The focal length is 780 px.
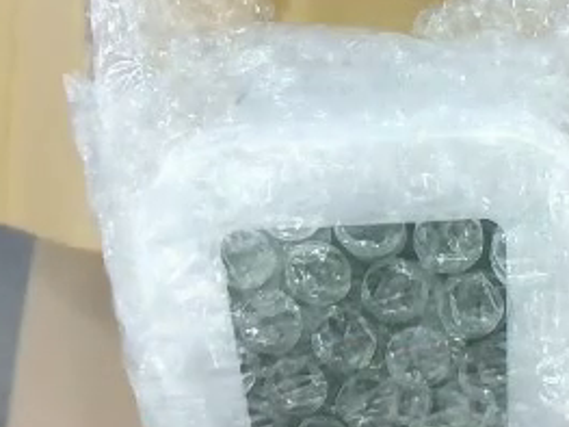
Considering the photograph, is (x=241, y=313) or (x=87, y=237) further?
(x=87, y=237)

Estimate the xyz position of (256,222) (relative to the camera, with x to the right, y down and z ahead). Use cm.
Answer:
(-0.4, 0.1, 10.4)

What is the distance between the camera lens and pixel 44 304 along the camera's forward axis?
50.1cm

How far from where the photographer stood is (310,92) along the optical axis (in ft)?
0.34

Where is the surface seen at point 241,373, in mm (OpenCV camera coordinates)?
(-6, 23, 111)

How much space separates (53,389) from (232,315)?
440mm

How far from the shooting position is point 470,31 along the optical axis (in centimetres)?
11.5

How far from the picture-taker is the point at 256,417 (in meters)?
0.11

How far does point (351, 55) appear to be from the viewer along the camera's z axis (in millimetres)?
108

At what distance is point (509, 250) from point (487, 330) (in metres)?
0.01

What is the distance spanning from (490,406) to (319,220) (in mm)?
37

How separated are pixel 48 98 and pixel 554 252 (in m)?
0.38

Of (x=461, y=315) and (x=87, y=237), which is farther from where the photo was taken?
(x=87, y=237)

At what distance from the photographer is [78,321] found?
1.635ft

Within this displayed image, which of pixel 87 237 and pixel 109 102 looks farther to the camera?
pixel 87 237

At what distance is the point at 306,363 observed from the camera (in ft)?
0.36

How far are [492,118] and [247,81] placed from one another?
0.109 feet

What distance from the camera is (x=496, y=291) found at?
10.2 centimetres

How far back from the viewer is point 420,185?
0.10 meters

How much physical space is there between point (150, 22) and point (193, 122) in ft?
0.07

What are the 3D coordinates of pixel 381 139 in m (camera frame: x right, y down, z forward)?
(0.012, -0.009, 0.098)
